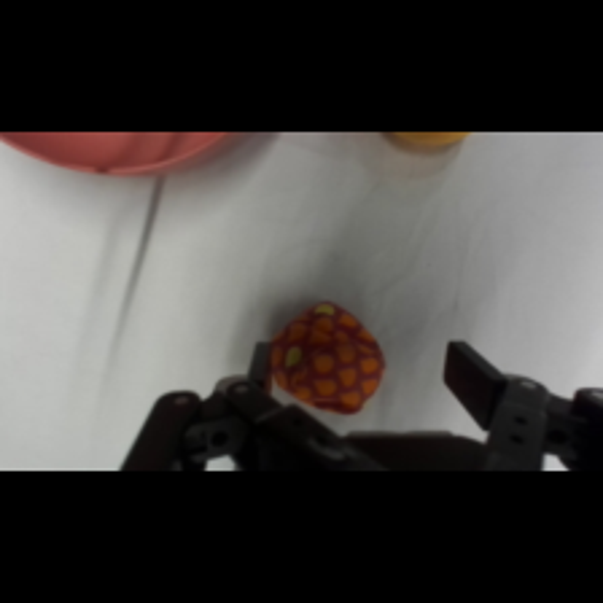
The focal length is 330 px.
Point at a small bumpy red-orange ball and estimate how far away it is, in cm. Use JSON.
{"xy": [329, 356], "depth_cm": 17.1}
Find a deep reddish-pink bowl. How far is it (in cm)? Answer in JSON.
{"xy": [114, 149], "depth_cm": 19.2}
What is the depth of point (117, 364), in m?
0.219
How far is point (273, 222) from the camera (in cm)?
21.3
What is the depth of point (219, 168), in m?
0.207
